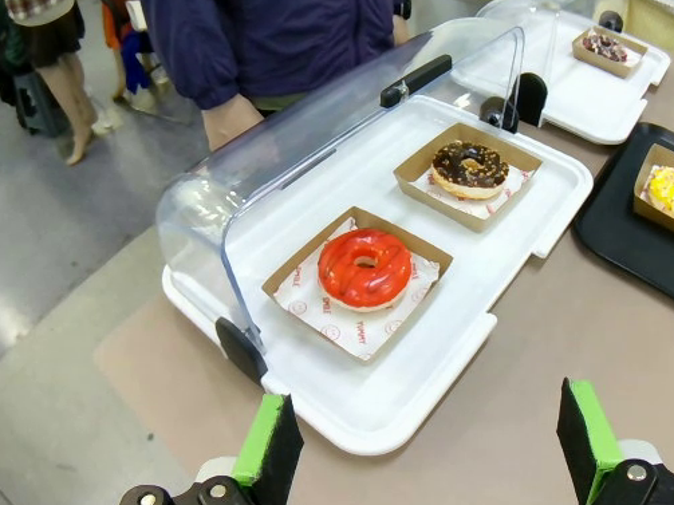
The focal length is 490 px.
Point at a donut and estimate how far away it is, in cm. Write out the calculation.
Pixel: (366, 264)
Endpoints: (319, 269), (410, 269)
Span in the image = 410 - 319 = 91 px
True span ~ 8.7 cm
Distance from the camera = focal length * true span / span in the image = 490 * 8.7 / 91 = 46.8 cm
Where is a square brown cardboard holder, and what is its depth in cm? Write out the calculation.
Pixel: (410, 170)
Endpoints: (421, 149), (517, 200)
Span in the image = sqrt((517 - 421)**2 + (200 - 149)**2) = 109 px
True span ~ 13.4 cm
Distance from the camera = focal length * true span / span in the image = 490 * 13.4 / 109 = 60.2 cm
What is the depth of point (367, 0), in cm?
68.8
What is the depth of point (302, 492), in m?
0.36
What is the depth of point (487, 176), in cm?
56.4
